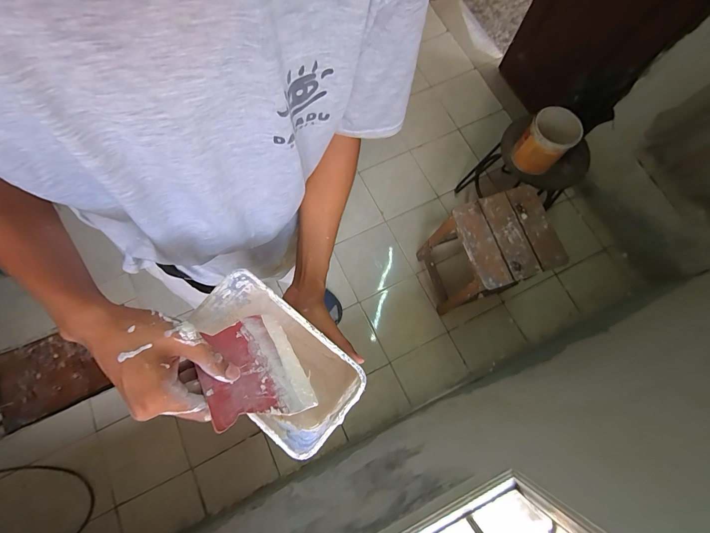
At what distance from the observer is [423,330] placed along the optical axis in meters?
1.50

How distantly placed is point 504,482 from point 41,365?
6.285 feet

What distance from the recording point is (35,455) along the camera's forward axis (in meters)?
1.39

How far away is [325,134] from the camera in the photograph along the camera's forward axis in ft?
1.10

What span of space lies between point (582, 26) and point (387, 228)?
41.96 inches

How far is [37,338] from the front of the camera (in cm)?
153.4

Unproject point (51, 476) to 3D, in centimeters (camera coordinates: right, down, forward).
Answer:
(-127.2, 88.0, 136.0)

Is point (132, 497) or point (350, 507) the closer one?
point (350, 507)

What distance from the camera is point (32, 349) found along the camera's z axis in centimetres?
150.7

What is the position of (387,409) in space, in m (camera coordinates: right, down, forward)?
(0.142, 0.614, 1.393)

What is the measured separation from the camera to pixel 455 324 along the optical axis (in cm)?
155.2

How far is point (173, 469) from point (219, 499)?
23.0 cm

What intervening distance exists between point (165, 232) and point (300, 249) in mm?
184

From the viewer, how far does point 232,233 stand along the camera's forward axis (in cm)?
37.6

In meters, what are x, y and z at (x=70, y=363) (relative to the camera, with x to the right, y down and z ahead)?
(-1.321, 0.448, 1.506)

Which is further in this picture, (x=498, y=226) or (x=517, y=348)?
(x=517, y=348)

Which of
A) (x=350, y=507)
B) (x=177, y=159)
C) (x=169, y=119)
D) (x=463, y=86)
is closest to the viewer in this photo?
(x=169, y=119)

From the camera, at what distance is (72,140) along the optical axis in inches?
8.08

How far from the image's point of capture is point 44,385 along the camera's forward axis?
4.723ft

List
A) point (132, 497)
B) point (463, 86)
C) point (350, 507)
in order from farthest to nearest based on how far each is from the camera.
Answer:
point (463, 86)
point (132, 497)
point (350, 507)

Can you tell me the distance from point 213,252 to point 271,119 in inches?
8.39

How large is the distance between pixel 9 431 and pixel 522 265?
2.17 metres
